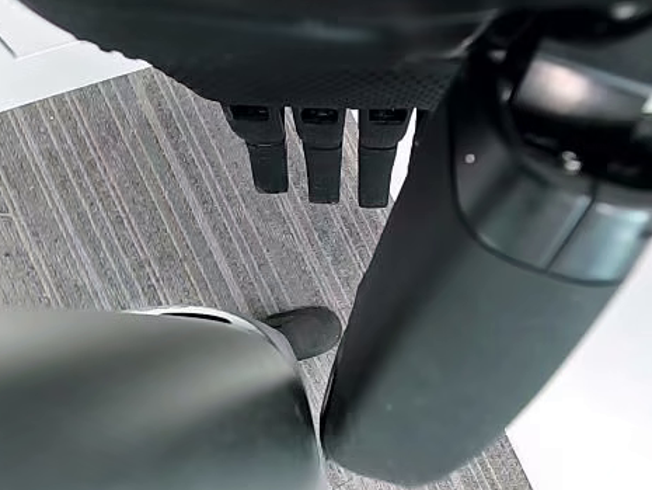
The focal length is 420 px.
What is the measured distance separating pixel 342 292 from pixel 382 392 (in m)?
0.543

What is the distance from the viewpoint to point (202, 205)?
23.43 inches

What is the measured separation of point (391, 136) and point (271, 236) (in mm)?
485

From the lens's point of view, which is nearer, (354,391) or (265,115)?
(354,391)

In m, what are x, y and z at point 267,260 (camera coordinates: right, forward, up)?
(-0.081, 0.595, -0.021)

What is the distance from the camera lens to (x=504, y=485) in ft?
1.965

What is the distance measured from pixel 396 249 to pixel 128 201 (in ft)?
1.965

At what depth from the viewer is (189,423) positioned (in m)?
0.064

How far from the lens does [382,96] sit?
7.5 centimetres

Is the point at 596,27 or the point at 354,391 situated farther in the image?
the point at 354,391

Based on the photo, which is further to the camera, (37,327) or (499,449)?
(499,449)

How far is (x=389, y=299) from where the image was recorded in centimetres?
5.7

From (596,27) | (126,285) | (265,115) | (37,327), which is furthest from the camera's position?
(126,285)

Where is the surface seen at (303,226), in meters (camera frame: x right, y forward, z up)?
(-0.031, 0.610, 0.027)

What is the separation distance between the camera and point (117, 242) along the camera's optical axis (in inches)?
22.60

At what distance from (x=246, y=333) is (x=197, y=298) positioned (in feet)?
1.688

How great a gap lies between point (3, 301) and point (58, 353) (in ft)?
1.995

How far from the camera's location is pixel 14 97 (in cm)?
53.6

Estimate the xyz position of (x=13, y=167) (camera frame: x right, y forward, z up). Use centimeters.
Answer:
(-40.4, 57.1, 10.1)

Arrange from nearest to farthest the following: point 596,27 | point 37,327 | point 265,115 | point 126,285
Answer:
1. point 596,27
2. point 37,327
3. point 265,115
4. point 126,285

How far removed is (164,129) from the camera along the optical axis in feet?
1.982

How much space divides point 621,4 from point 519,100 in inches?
0.56

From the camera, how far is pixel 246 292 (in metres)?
0.585
